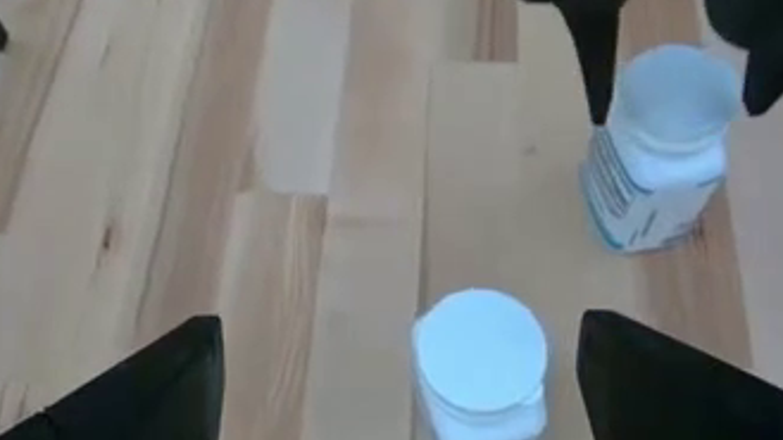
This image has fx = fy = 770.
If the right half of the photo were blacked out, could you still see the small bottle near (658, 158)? No
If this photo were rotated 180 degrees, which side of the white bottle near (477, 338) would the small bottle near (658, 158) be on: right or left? Left
